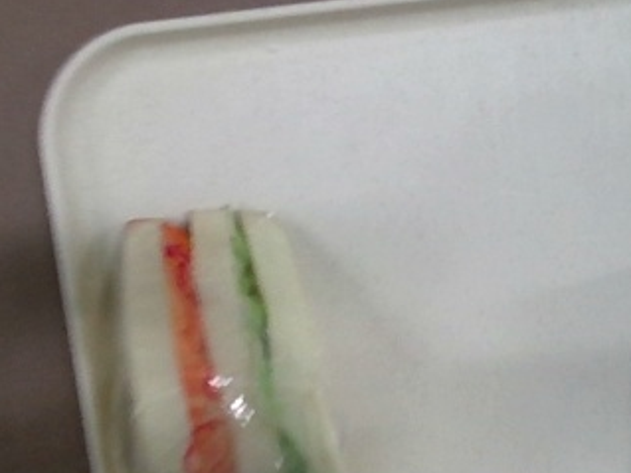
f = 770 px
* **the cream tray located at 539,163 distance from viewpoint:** 25.1 centimeters
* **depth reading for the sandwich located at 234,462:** 16.4 centimeters
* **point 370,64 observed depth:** 24.5 centimeters
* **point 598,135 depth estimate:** 25.2 centimeters
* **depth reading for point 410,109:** 24.7 centimeters
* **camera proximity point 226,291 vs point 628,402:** point 226,291
